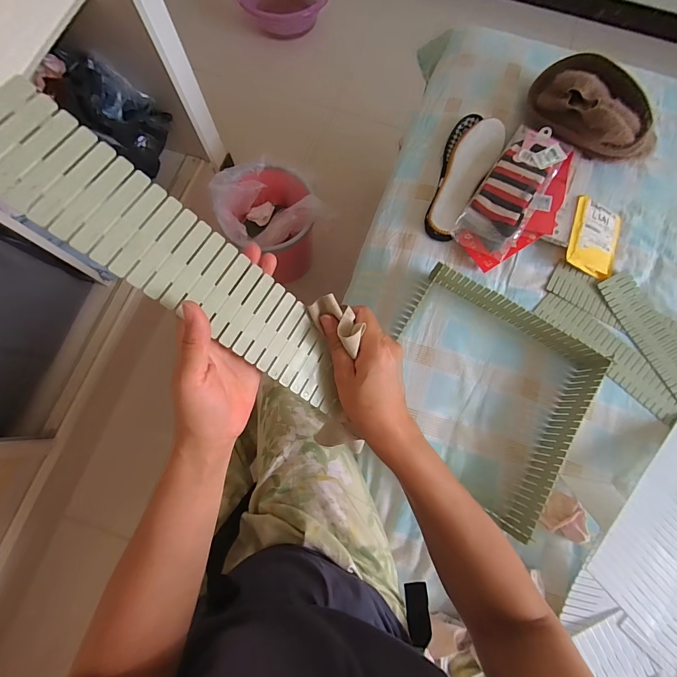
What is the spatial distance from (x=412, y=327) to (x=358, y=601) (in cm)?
39.7

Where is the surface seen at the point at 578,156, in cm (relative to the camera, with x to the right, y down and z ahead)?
(44.6, -33.8, 63.9)

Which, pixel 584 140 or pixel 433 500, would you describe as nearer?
pixel 433 500

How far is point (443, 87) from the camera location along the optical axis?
0.702 metres

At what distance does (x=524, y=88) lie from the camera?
26.52 inches

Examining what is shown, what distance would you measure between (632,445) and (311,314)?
1.990ft

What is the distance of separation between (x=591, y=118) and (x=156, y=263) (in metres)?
0.723

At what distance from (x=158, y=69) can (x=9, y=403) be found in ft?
2.844

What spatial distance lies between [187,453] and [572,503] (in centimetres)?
58.0

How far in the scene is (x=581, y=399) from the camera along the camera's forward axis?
1.783 feet

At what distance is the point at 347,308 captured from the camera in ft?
1.027

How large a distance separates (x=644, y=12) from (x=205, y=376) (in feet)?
6.604

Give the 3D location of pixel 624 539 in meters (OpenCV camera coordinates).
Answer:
(0.374, 0.264, 0.451)

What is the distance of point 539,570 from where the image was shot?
0.527m

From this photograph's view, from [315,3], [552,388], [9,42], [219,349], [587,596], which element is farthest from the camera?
[315,3]

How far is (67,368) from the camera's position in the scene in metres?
0.914

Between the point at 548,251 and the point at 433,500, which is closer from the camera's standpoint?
the point at 433,500

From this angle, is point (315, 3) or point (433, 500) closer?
point (433, 500)

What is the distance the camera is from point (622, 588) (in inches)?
16.63

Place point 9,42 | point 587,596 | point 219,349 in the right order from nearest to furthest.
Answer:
point 219,349 → point 9,42 → point 587,596

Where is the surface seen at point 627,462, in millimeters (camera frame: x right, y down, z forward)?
(474, 203, 566)

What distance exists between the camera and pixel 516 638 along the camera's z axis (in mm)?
256

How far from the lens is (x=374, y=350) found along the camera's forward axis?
0.300 meters
